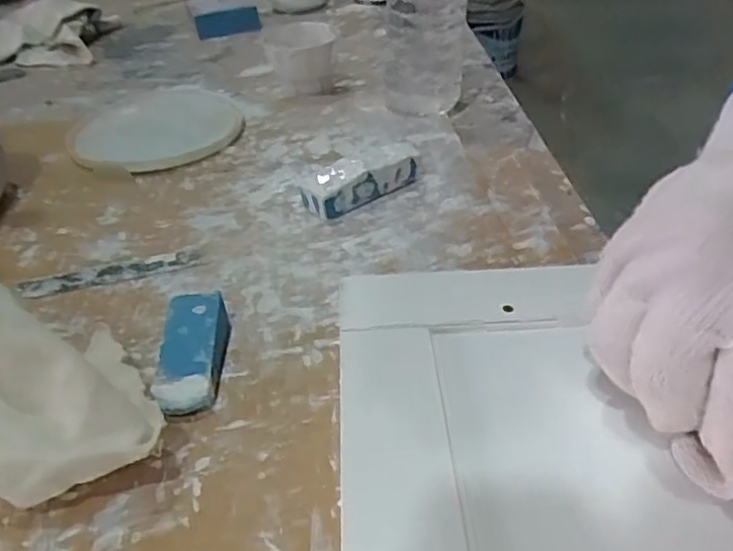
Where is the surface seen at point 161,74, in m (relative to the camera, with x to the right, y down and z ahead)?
(-0.196, -0.192, 0.616)

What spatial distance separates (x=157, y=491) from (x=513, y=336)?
0.15 meters

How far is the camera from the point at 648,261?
212 millimetres

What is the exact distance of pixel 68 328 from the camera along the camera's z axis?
0.31 metres

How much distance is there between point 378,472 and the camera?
8.62 inches

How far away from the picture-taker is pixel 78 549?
0.715 ft

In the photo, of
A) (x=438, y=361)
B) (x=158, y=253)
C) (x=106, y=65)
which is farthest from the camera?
(x=106, y=65)

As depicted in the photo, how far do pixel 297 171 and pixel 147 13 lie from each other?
20.21 inches

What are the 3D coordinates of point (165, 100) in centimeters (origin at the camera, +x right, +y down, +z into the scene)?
(-16.1, -14.0, 51.8)

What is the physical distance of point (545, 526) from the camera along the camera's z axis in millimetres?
204

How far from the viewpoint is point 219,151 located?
1.473ft

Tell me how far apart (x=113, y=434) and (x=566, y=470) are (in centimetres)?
15.6

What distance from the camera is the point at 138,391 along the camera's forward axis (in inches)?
10.03

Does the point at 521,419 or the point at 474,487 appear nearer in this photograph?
the point at 474,487

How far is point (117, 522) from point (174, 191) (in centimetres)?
23.4

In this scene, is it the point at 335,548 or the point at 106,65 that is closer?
the point at 335,548

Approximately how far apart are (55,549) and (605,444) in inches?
7.62

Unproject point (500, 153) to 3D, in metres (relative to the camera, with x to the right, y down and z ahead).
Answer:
(0.089, -0.081, 0.428)

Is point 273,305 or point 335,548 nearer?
point 335,548

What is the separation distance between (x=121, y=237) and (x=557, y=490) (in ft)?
0.90

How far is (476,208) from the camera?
0.37 metres

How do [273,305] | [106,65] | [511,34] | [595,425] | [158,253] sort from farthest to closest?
1. [511,34]
2. [106,65]
3. [158,253]
4. [273,305]
5. [595,425]

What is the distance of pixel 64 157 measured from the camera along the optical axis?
1.496ft
